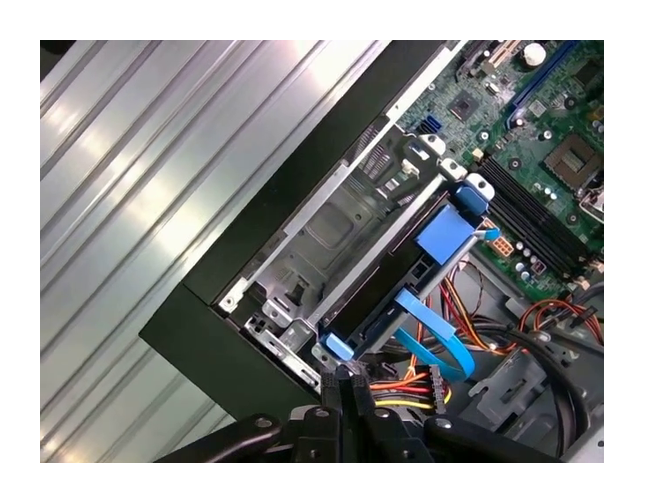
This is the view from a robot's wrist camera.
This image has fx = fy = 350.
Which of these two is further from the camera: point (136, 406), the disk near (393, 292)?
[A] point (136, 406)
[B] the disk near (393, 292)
[A] point (136, 406)
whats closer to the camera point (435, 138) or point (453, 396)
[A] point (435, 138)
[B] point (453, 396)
[A] point (435, 138)
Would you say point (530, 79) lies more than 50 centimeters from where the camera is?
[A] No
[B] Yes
[A] No
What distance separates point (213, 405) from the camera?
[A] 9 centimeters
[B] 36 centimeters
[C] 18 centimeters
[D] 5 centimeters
[B] 36 centimeters
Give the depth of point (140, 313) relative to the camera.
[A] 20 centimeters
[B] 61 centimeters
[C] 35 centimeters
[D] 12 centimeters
[C] 35 centimeters
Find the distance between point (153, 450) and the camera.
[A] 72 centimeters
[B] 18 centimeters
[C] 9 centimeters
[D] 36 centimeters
[D] 36 centimeters
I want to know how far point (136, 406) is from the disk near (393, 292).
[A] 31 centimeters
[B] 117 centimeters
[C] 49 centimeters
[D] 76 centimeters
[A] 31 centimeters
